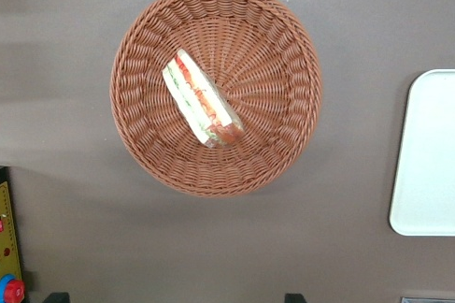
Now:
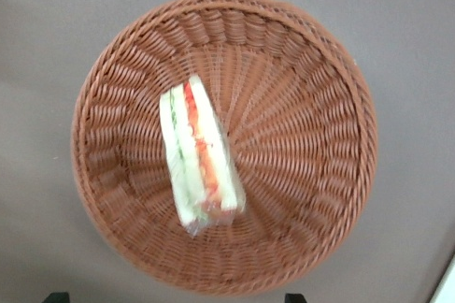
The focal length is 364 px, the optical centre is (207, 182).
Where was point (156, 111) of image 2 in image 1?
[162, 83]
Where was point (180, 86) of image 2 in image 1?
[173, 60]
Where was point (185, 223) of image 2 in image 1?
[204, 142]
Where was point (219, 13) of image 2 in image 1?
[182, 2]
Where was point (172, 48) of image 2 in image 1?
[159, 36]
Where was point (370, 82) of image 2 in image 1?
[302, 11]
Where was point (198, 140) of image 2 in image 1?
[195, 90]
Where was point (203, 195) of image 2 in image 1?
[209, 121]
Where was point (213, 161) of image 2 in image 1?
[209, 99]
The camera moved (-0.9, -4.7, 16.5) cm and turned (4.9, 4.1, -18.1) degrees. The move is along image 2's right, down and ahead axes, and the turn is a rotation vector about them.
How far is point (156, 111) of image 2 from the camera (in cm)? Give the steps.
In image 1: (162, 83)
Lens distortion: small
Corrected for the turn = (162, 83) rotated by (-4.9, -4.1, 18.1) degrees = (165, 102)
Disparity in x = 165 - 156 = 9 px, too small to triangulate
Estimated depth ~ 38.5 cm
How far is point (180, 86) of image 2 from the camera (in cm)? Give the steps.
In image 1: (173, 60)
Lens distortion: small
Corrected for the turn = (173, 60) rotated by (-4.9, -4.1, 18.1) degrees = (182, 84)
Disparity in x = 182 - 180 = 2 px, too small to triangulate
Estimated depth ~ 33.8 cm
